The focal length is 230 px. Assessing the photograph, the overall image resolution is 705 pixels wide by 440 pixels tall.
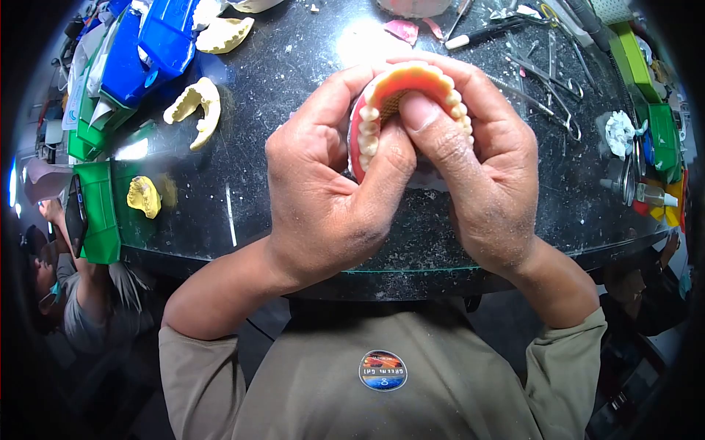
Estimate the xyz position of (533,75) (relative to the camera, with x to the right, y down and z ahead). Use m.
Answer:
(0.182, -0.145, 0.146)

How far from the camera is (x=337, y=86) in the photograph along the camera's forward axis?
89 mm

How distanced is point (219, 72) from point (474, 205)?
0.242m

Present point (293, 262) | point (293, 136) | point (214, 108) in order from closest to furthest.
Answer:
point (293, 136) < point (293, 262) < point (214, 108)

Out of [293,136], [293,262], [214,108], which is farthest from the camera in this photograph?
[214,108]

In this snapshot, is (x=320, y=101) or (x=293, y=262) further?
(x=293, y=262)

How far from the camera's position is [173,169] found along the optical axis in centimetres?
18.3

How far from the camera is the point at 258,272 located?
129mm

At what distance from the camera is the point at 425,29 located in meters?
0.144

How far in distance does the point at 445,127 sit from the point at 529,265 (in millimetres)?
106

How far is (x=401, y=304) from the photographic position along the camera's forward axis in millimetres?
279

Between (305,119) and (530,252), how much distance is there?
147 mm

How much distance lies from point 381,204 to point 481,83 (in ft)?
0.251

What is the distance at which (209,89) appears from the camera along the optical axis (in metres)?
0.148

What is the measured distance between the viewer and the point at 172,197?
0.191 m

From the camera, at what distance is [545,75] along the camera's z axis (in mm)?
137

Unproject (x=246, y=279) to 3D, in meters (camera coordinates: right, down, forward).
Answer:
(-0.074, 0.043, 0.132)

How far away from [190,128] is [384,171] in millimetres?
213

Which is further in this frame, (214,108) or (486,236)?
(214,108)

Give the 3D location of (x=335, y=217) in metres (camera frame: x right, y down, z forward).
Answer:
(-0.010, 0.001, 0.100)

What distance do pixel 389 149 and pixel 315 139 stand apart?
31 mm

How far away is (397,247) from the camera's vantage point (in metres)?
0.192
